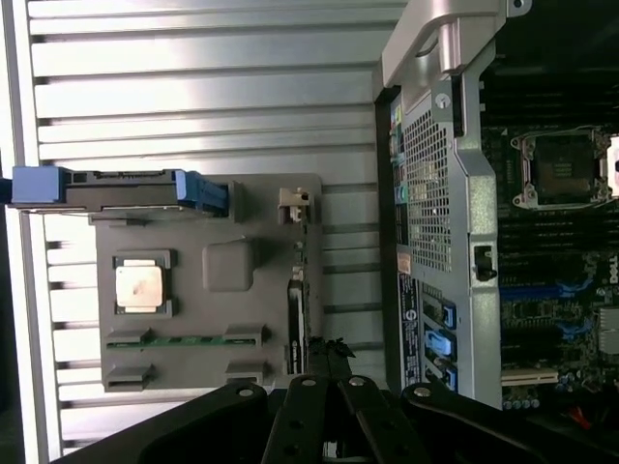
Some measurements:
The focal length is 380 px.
<question>Guess how far the spot at pixel <517, 400> is from the lens. No need to be exact.</question>
<answer>366 mm.</answer>
<question>Along the viewing direction, how far away is the spot at pixel <219, 398>? No need to be exact.</question>
<answer>96 mm.</answer>
<question>If I'm looking through this camera, how far away is the spot at pixel <599, 349>? No need to be exact.</question>
<answer>371 mm.</answer>
<question>I'm trying to figure out if the spot at pixel <152, 76> or the spot at pixel <489, 379> is closer to the camera. Which?</question>
<answer>The spot at pixel <489, 379>.</answer>
